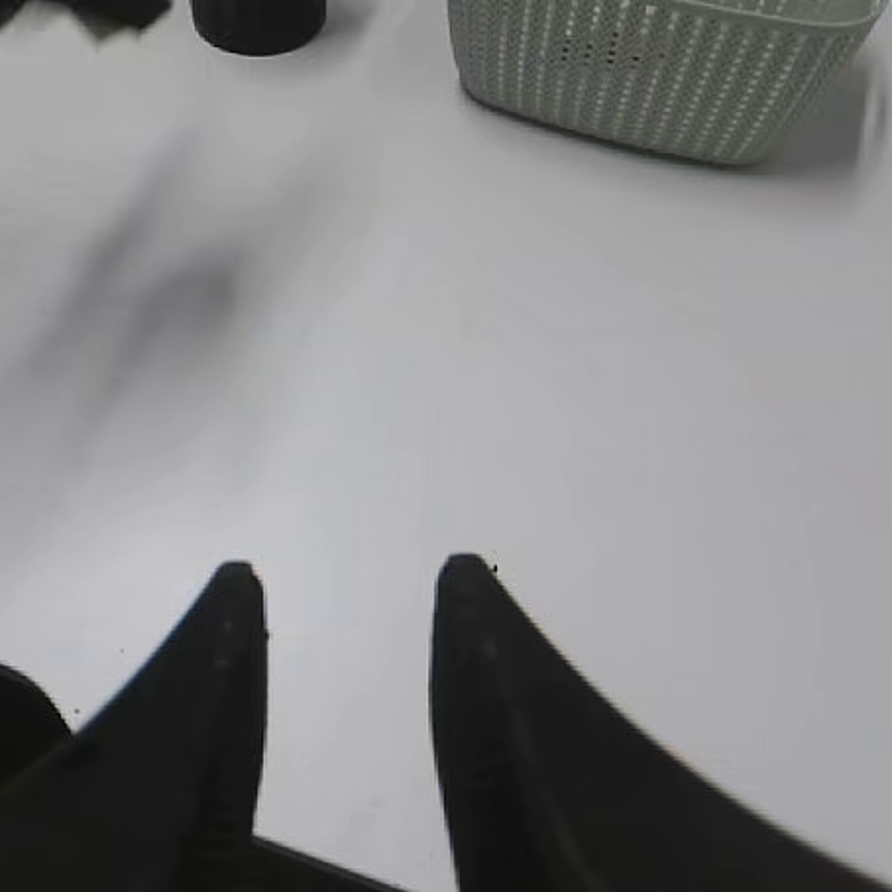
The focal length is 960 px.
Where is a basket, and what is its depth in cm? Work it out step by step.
Pixel: (655, 69)
Edges: (460, 83), (828, 83)
Span in the image = 828 - 460 = 368 px
Real span ≈ 16.9 cm
Distance from the camera = focal length · real span / span in the image = 960 · 16.9 / 368 = 44.1 cm
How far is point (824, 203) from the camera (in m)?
0.462
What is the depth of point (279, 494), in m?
0.368
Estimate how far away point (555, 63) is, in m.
0.452
